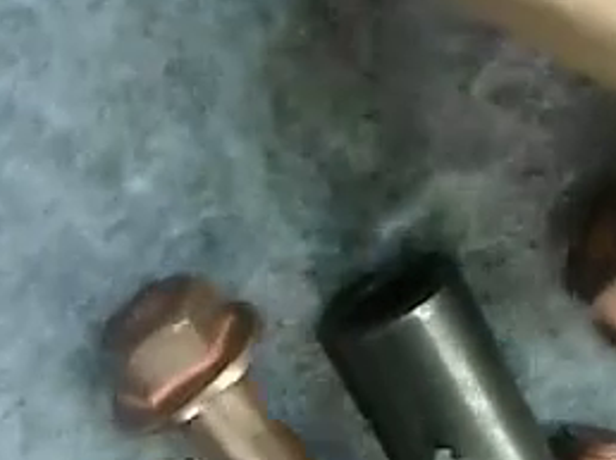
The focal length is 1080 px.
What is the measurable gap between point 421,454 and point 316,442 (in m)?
0.02

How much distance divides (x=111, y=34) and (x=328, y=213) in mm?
33

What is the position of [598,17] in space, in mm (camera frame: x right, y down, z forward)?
(19, -14, 73)

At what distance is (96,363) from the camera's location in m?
0.13

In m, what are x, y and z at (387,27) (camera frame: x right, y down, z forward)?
(0.009, -0.023, 0.126)

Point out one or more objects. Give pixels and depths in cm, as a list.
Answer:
- copper bolt [254, 449]: 13.0 cm
- black sleeve [430, 368]: 12.2 cm

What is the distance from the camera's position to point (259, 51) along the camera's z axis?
125 mm

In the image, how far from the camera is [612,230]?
0.13 meters

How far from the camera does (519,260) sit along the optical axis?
135mm

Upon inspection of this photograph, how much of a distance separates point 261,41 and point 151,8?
0.01m

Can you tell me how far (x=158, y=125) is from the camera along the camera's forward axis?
0.12 metres

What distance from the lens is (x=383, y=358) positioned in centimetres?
12.3

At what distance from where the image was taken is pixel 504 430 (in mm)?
126

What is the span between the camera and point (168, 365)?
0.407ft
